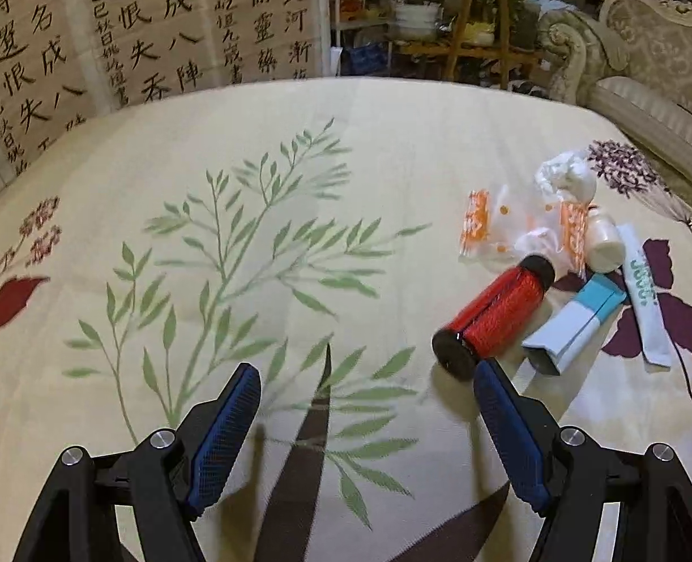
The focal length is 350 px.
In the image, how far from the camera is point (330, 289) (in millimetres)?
162

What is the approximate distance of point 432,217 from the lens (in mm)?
190

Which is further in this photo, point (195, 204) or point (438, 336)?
point (195, 204)

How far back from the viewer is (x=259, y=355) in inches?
5.57

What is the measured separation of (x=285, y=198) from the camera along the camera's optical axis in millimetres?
206

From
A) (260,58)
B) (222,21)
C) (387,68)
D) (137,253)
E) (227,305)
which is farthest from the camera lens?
(387,68)

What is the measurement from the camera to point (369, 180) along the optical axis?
0.21m

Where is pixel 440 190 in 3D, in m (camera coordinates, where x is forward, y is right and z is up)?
(0.206, 0.058, 0.057)

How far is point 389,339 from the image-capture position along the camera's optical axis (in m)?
0.14

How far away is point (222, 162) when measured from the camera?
240mm

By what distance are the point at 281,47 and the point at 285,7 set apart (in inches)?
4.76

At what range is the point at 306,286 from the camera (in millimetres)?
164

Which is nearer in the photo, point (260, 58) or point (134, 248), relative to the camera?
point (134, 248)

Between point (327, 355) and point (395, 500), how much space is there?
64mm

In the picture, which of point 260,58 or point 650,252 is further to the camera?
point 260,58

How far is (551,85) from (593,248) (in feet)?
5.11

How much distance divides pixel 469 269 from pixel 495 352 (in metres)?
0.05

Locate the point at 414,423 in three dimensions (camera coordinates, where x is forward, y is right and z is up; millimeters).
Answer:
(121, 25, -54)

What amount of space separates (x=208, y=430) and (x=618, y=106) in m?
1.59

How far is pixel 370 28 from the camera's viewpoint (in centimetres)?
106.6

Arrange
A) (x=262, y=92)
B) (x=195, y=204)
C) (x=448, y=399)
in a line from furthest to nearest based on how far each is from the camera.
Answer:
1. (x=262, y=92)
2. (x=195, y=204)
3. (x=448, y=399)

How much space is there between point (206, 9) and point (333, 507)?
918 mm

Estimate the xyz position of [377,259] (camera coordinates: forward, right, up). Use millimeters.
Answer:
(172, 16, 11)
